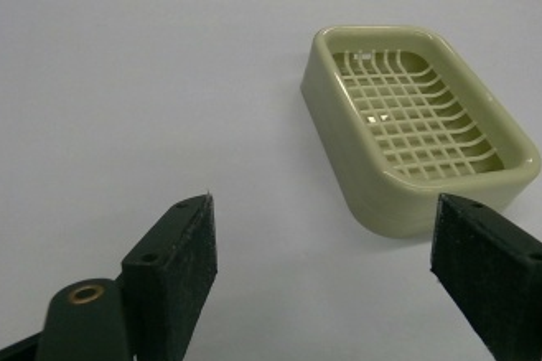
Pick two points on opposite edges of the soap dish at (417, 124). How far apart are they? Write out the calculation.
Physical size ≈ 9.3 cm
Edge pixels: (326, 155), (488, 89)
Size in the image = √((488 - 326)² + (155 - 89)²) = 175 px
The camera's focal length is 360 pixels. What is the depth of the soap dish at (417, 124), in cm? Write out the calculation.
Depth = focal length × physical size / size in the image = 360 × 9.3 / 175 = 19.1 cm
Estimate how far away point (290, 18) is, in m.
0.269
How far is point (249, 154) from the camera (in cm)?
18.7
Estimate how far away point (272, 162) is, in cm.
18.5
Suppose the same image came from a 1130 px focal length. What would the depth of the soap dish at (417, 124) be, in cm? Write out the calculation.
Depth = focal length × physical size / size in the image = 1130 × 9.3 / 175 = 60.1 cm
